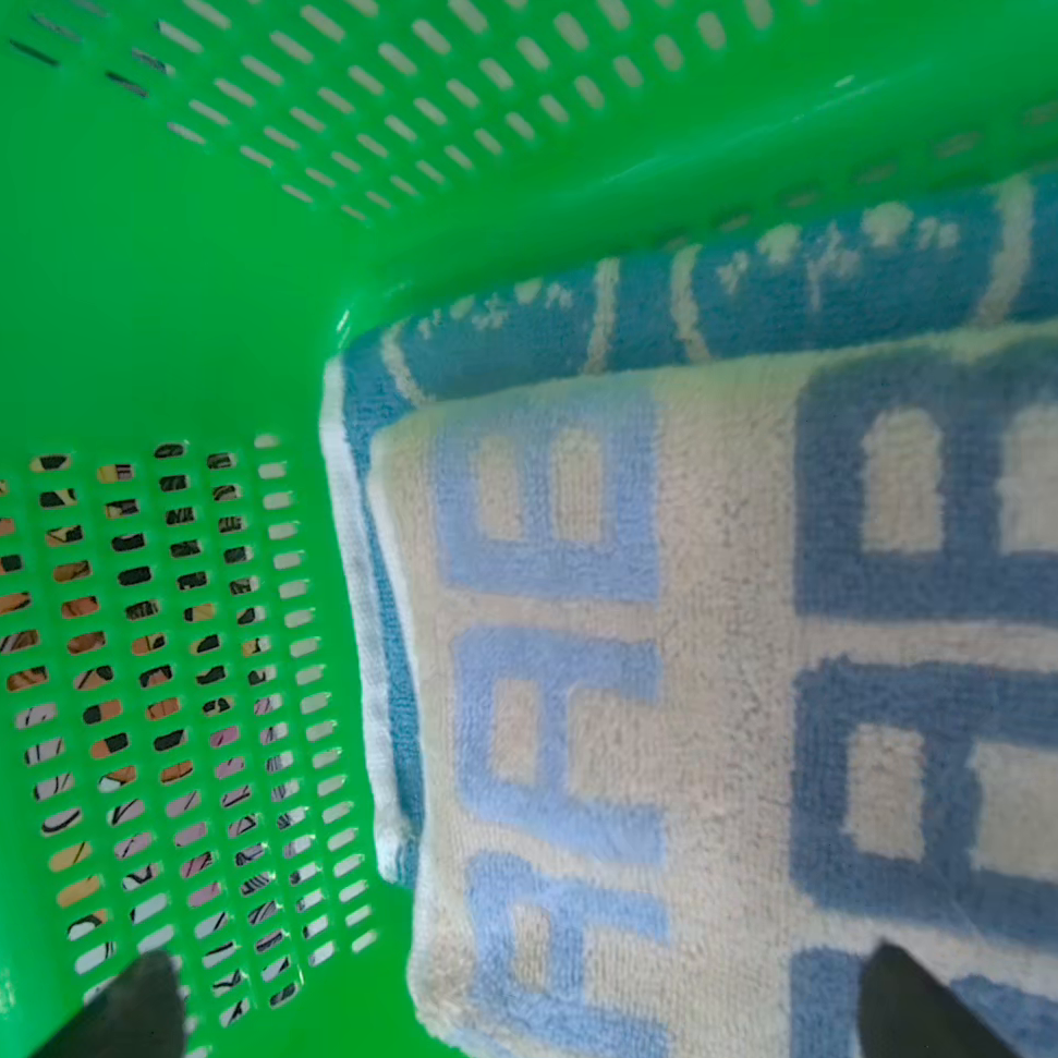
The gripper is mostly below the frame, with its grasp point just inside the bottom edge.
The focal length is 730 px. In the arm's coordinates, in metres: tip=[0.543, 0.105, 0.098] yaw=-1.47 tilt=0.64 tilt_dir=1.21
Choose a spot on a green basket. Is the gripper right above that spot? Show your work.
Green basket: at (154, 162)
Spot straight below the gripper: (640, 859)
Offset right in the picture ≈ -0.090 m
Offset up in the picture ≈ 0.112 m
Picture right, in the arm's axes = (cos(yaw), sin(yaw)) = (cos(-1.47), sin(-1.47)) = (0.101, -0.995)
Picture up, in the arm's axes = (-sin(yaw), cos(yaw)) = (0.995, 0.101)
Move = offset right * picture right + offset up * picture up = -0.090 * (0.101, -0.995) + 0.112 * (0.995, 0.101) = (0.102, 0.101) m
Target = tip + move = (0.543, 0.105) + (0.102, 0.101) = (0.645, 0.206) m
Distance to move = sqrt(0.102^2 + 0.101^2) = 0.144 m
Lined up (within 0.02 m)? 0.144 >= 0.02, so no
